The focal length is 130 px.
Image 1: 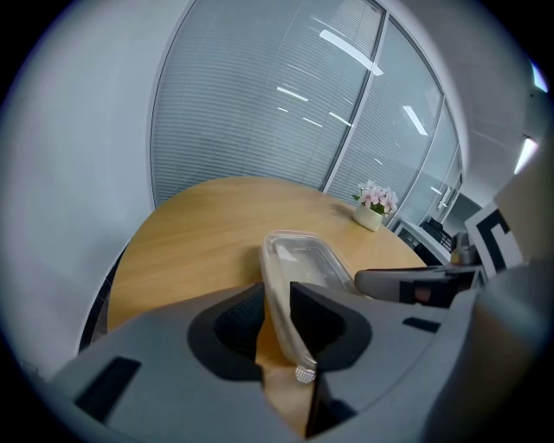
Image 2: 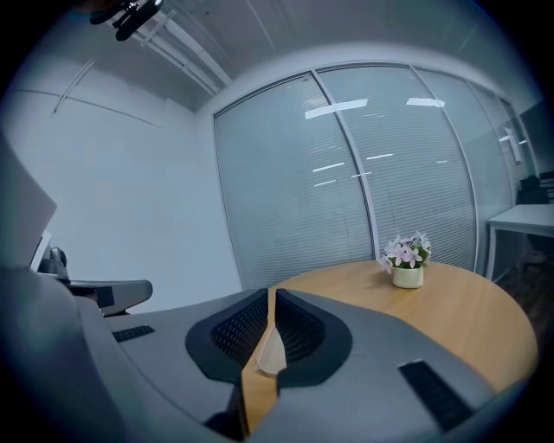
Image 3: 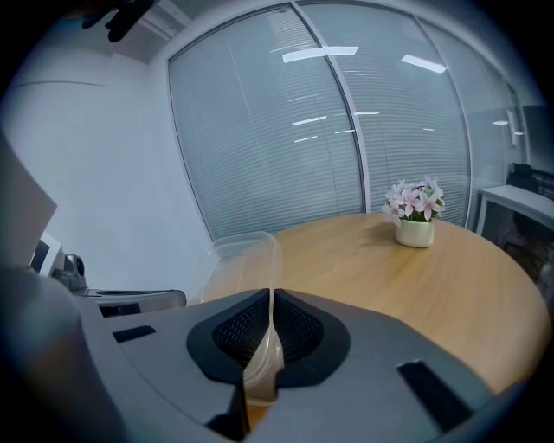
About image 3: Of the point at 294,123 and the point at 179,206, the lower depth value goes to the point at 294,123.
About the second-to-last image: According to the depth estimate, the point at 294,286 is 24.8 in from the camera.
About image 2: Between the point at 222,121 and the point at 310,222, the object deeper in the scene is the point at 222,121.
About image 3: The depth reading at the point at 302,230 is 24.2 in.
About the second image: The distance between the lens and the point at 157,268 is 25.7 in.
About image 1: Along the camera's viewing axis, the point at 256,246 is 8.4 in out.
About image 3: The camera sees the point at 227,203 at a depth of 32.1 in.
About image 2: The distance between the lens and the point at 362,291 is 16.9 in.
